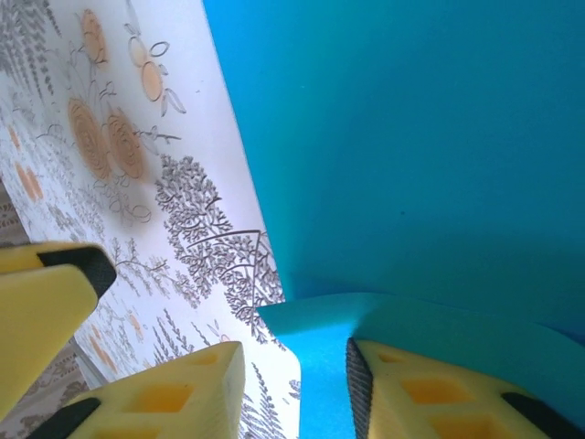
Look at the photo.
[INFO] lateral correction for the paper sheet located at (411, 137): right
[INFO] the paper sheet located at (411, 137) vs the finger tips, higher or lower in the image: higher
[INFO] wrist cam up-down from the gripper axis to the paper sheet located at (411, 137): up 2.3 inches
